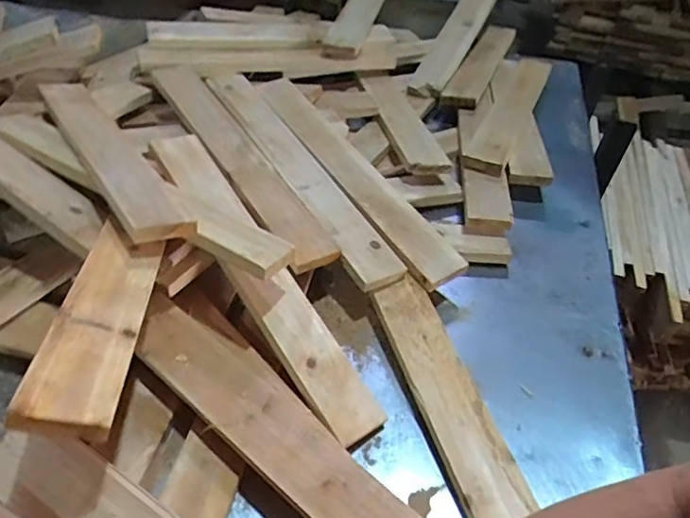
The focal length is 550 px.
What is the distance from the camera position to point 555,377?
0.709 metres

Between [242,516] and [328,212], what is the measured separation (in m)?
0.420

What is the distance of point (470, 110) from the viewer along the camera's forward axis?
1127 mm

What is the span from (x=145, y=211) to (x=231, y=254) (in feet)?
0.344

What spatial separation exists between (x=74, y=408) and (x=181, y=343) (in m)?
0.241

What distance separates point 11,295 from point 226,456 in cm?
34.1

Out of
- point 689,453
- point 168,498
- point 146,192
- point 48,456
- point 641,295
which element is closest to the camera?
point 48,456

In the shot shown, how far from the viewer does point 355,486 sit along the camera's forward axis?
542 mm

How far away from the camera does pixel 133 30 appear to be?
1.530 metres

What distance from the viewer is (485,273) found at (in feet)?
2.800

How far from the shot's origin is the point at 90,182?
0.700 metres

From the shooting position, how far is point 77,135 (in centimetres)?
73.8

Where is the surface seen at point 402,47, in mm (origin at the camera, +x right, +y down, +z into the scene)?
(133, -492, 1280)

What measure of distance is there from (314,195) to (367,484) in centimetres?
43.0

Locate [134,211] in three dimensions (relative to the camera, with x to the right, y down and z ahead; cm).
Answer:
(-23.1, -5.2, 60.4)

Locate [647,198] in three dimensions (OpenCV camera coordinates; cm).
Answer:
(66.7, -13.4, 121.0)

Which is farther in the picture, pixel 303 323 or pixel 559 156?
pixel 559 156

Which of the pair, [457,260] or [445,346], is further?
[457,260]

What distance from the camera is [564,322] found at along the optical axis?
779 mm

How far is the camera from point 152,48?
1.028 m

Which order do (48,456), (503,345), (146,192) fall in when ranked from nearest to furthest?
(48,456) → (146,192) → (503,345)

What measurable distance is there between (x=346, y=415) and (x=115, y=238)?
0.326m

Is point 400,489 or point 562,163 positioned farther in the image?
point 562,163
